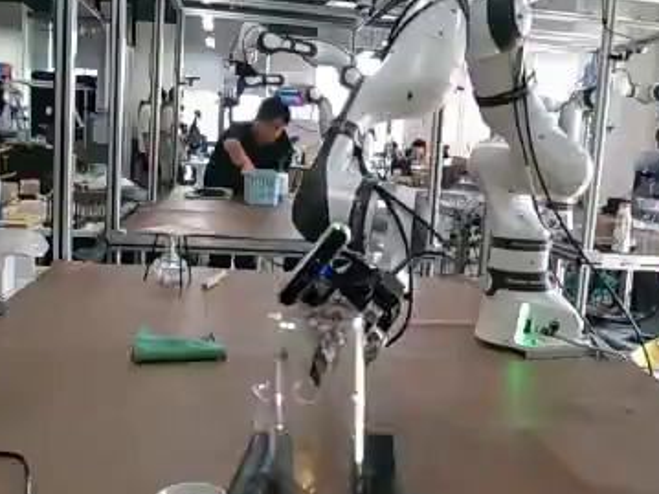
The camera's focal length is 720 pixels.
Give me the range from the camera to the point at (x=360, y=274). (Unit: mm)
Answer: 718 mm
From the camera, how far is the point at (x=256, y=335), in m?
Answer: 1.332 m
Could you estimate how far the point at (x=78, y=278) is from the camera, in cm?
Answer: 172.7 cm
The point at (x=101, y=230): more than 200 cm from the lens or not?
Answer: Yes
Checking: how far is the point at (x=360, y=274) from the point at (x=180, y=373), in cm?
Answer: 47.8 cm
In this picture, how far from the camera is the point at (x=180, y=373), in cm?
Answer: 108.8 cm
